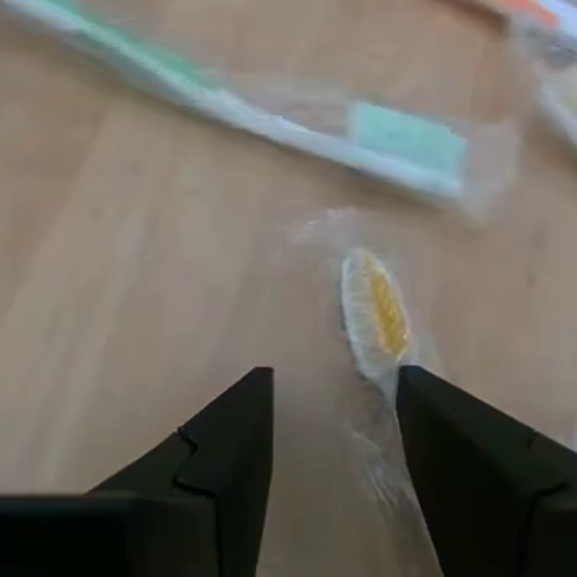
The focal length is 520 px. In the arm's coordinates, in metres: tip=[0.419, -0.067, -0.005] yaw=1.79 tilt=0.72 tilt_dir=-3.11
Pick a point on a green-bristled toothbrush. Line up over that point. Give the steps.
Green-bristled toothbrush: pixel (407, 143)
Going straight down, the gripper lands at: (334, 384)
Offset right in the image ≈ 0.019 m
Offset up in the image ≈ 0.058 m
Image right, in the arm's axes = (cos(yaw), sin(yaw)) = (cos(1.79), sin(1.79)) = (-0.217, 0.976)
Image up, in the arm's axes = (-sin(yaw), cos(yaw)) = (-0.976, -0.217)
Move = offset right × image right + offset up × image up = 0.019 × (-0.217, 0.976) + 0.058 × (-0.976, -0.217) = (-0.061, 0.006) m
Goal = tip + move = (0.419, -0.067) + (-0.061, 0.006) = (0.358, -0.061) m
Distance to move = √((-0.061)² + 0.006²) = 0.061 m
Lined up already (within 0.02 m)? 0.061 ≥ 0.02, so no
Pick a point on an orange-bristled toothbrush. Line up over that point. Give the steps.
Orange-bristled toothbrush: pixel (377, 310)
Going straight down, the gripper lands at: (334, 384)
Offset right in the image ≈ 0.010 m
Offset up in the image ≈ 0.016 m
Image right, in the arm's axes = (cos(yaw), sin(yaw)) = (cos(1.79), sin(1.79)) = (-0.217, 0.976)
Image up, in the arm's axes = (-sin(yaw), cos(yaw)) = (-0.976, -0.217)
Move = offset right × image right + offset up × image up = 0.010 × (-0.217, 0.976) + 0.016 × (-0.976, -0.217) = (-0.018, 0.006) m
Goal = tip + move = (0.419, -0.067) + (-0.018, 0.006) = (0.401, -0.061) m
Distance to move = √((-0.018)² + 0.006²) = 0.019 m
Lined up already (within 0.02 m)? 0.019 < 0.02, so yes
